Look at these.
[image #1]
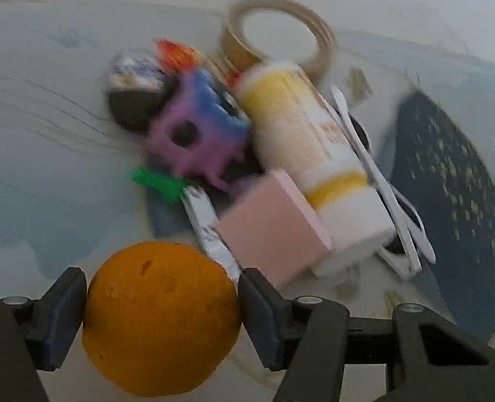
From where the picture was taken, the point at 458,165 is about 30.6 cm away.
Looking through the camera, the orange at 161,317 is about 12.8 cm away.
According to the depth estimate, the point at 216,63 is 28.9 cm from the camera.
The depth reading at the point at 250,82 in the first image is 23.8 cm.
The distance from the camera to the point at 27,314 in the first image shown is 9.7 cm.
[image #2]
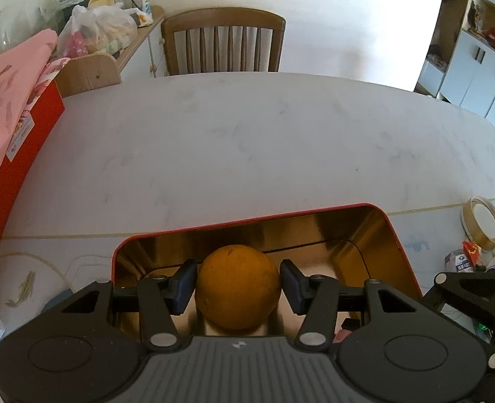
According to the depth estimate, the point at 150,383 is 4.2 cm from the camera.
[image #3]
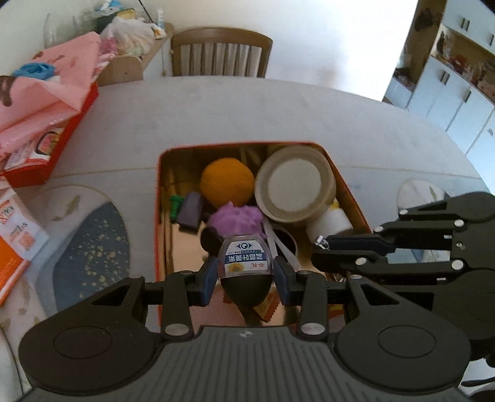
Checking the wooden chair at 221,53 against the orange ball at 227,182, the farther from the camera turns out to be the wooden chair.
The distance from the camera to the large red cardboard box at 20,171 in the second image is 23.3 cm.
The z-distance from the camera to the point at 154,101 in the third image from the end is 24.3 cm.
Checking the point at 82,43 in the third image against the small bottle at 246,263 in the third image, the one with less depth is the small bottle at 246,263 in the third image.
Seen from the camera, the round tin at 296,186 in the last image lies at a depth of 20.8 cm.
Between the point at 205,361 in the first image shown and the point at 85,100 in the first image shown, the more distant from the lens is the point at 85,100 in the first image shown.
